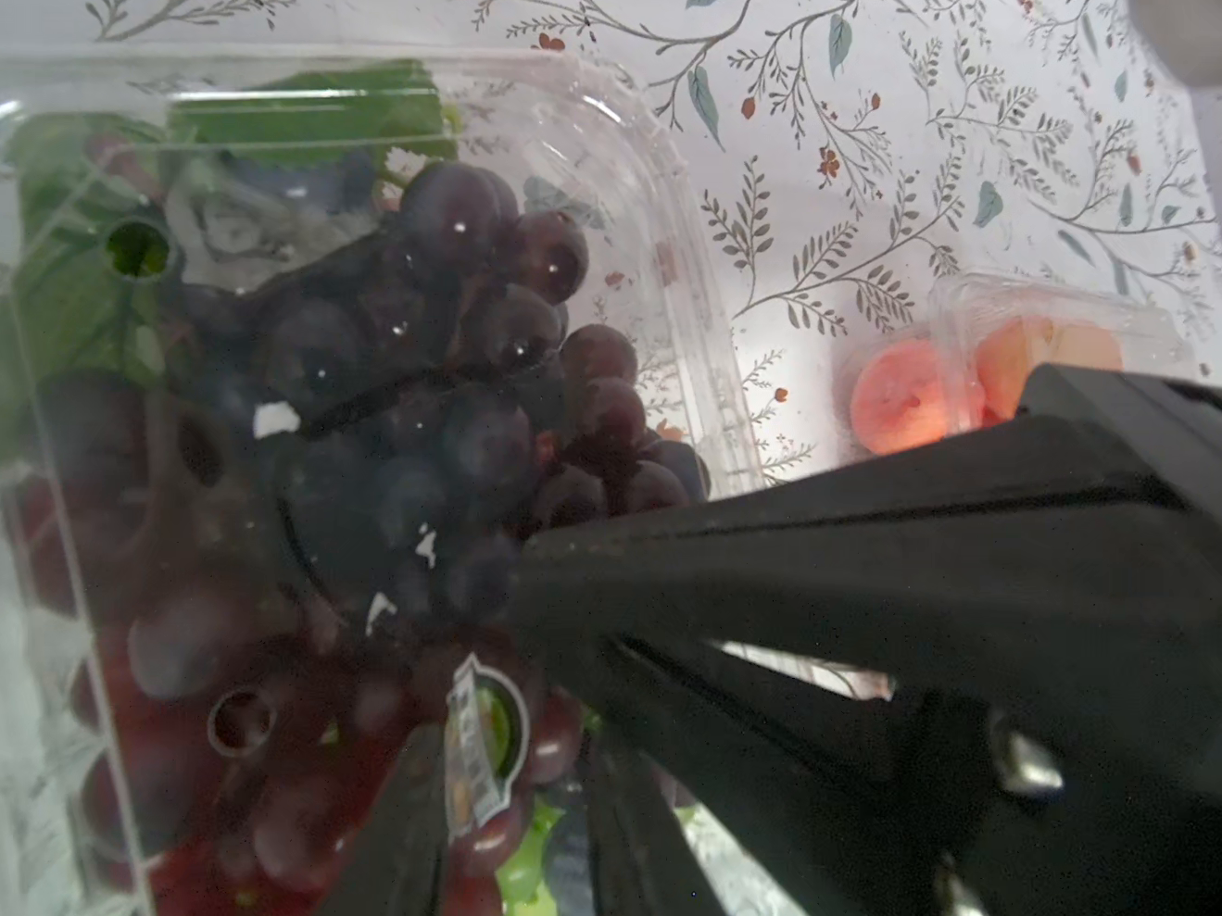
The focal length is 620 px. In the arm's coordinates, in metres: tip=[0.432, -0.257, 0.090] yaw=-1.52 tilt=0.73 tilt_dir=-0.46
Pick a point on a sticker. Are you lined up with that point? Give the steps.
Sticker: pixel (481, 752)
Spot straight below the gripper: (528, 751)
Error right in the picture ≈ -0.009 m
Error up in the picture ≈ 0.001 m
Picture right, in the arm's axes = (cos(yaw), sin(yaw)) = (cos(-1.52), sin(-1.52)) = (0.051, -0.999)
Picture up, in the arm's axes = (-sin(yaw), cos(yaw)) = (0.999, 0.051)
Move = error right × picture right + error up × picture up = -0.009 × (0.051, -0.999) + 0.001 × (0.999, 0.051) = (0.001, 0.009) m
Target = tip + move = (0.432, -0.257) + (0.001, 0.009) = (0.433, -0.248) m
Length of the move = √(0.001² + 0.009²) = 0.009 m
Lined up (within 0.02 m)? 0.009 < 0.02, so yes
